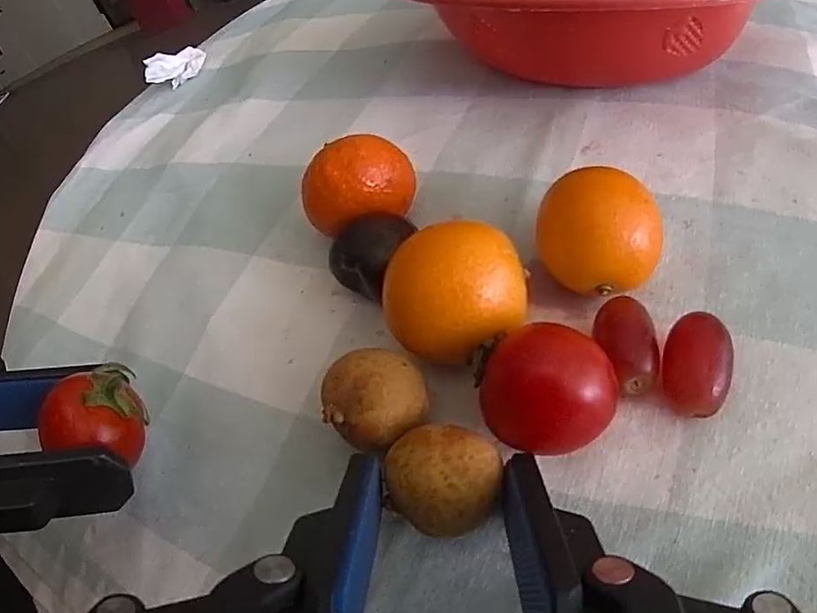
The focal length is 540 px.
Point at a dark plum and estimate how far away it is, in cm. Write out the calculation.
Pixel: (367, 251)
Endpoints: (347, 289), (385, 213)
Size in the image = sqrt((385 - 347)^2 + (289 - 213)^2) = 85 px
Physical size ≈ 2.6 cm
Distance = focal length * physical size / size in the image = 540 * 2.6 / 85 = 16.5 cm
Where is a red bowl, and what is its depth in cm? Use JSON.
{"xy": [612, 51], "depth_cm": 17.2}
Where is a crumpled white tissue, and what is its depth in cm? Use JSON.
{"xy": [173, 63], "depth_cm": 32.3}
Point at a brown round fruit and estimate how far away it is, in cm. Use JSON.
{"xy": [442, 489], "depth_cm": 11.3}
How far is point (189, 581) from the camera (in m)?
0.129
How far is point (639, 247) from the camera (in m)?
0.133
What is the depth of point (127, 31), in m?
2.510
